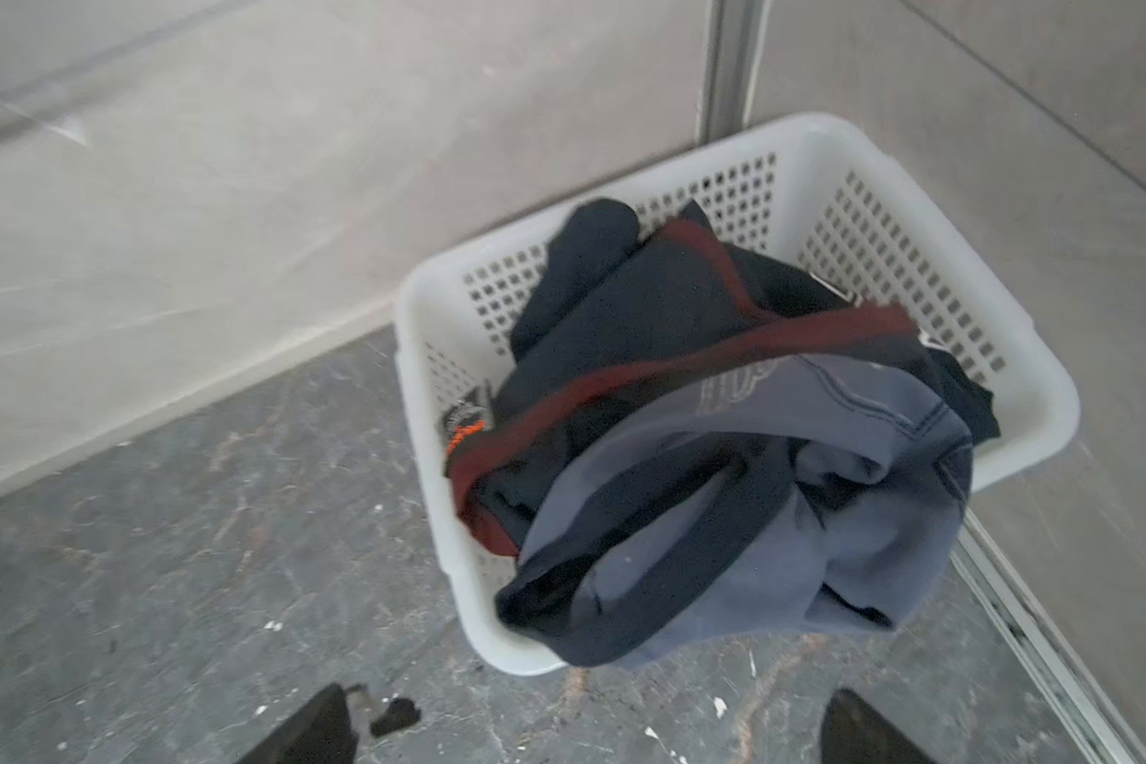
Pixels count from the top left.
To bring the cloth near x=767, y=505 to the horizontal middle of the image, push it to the left.
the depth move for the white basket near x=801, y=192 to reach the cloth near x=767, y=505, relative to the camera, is closer
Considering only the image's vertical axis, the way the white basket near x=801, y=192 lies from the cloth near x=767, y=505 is up.
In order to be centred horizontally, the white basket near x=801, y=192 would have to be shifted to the left.
